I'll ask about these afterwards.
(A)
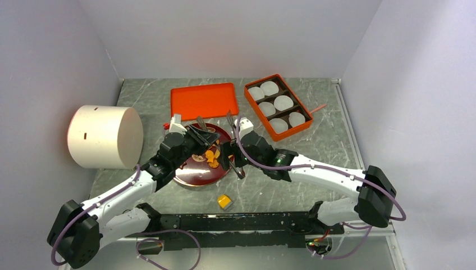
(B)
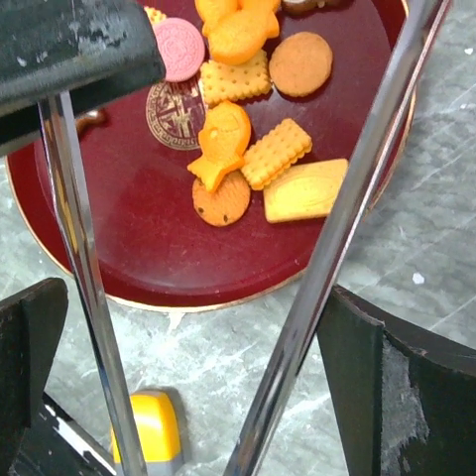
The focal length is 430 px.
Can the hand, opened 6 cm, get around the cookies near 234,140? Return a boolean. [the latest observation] True
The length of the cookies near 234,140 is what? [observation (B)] 6.2 cm
